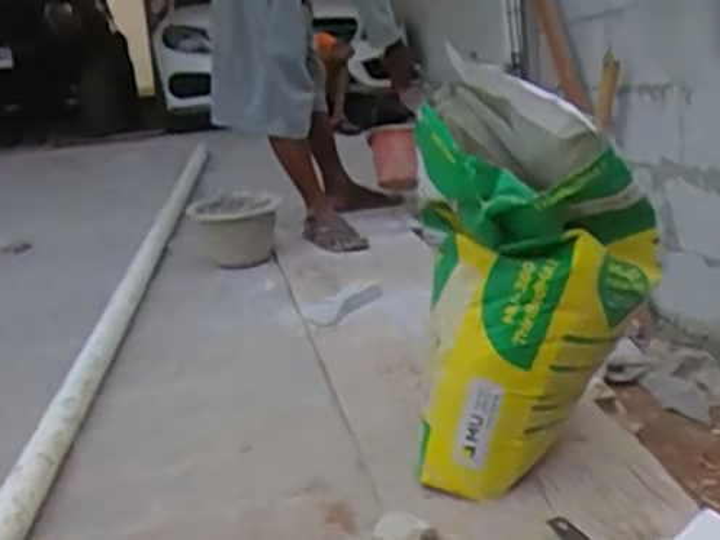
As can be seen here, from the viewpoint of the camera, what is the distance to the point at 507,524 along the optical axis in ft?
3.607

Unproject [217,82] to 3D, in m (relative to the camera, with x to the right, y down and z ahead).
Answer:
(-0.400, -0.526, 2.426)

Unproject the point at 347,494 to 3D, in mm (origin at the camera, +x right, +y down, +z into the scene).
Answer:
(-18, 320, 1240)

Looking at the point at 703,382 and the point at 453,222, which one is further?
the point at 703,382

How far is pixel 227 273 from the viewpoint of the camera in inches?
86.00

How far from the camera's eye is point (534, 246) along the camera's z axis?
110.8 centimetres

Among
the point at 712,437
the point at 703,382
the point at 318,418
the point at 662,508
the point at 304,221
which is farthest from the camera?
the point at 304,221

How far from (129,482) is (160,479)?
1.67 inches

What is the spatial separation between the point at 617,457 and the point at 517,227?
14.82 inches

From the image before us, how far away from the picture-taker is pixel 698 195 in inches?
81.42

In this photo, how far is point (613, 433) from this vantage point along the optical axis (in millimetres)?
1249

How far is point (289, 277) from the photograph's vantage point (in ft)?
7.540

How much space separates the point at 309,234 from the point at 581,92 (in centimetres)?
87.0

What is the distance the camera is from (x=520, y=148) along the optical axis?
47.17 inches

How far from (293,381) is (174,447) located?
1.133 feet

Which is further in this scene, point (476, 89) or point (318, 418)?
point (318, 418)

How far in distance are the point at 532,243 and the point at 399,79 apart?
1.865 meters

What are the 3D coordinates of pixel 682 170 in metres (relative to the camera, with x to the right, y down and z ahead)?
(0.778, -0.240, 2.097)

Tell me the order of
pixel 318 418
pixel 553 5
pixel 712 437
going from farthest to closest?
pixel 553 5
pixel 712 437
pixel 318 418

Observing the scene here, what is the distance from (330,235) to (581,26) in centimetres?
87.5

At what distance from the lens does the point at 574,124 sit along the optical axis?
3.702 ft

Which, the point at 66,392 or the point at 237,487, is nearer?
the point at 237,487

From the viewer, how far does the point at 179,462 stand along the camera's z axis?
1276 mm
